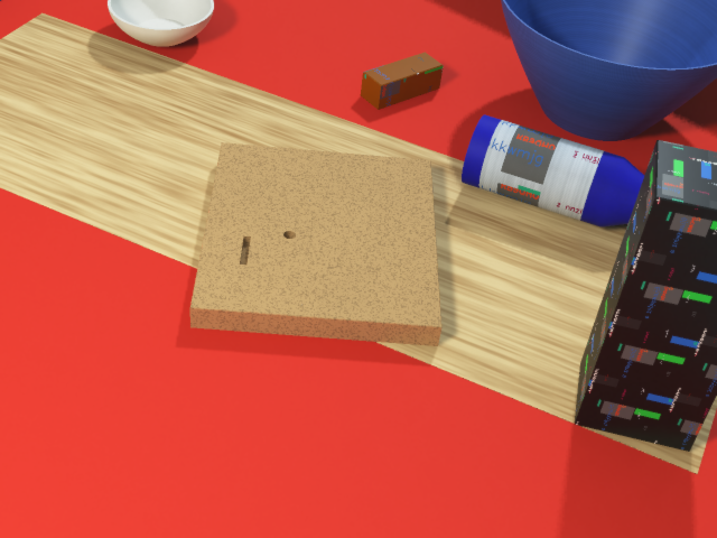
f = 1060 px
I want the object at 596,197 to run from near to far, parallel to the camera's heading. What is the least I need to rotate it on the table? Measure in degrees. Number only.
72

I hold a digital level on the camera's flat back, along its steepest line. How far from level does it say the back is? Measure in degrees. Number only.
48

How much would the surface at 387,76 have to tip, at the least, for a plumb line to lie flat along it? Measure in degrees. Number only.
88

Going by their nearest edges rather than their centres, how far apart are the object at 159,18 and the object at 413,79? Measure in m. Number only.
0.16

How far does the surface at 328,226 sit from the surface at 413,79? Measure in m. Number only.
0.22

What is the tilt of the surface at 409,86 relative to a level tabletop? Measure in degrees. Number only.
90

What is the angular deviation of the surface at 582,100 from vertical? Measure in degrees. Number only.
29

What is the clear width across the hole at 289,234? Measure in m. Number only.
0.01

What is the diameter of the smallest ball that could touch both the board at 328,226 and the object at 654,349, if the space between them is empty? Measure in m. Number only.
0.10

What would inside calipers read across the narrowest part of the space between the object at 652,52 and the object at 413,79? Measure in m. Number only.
0.07

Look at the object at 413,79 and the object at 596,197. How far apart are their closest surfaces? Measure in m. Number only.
0.10

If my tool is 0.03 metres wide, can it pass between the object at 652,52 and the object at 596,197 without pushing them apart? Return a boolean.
true

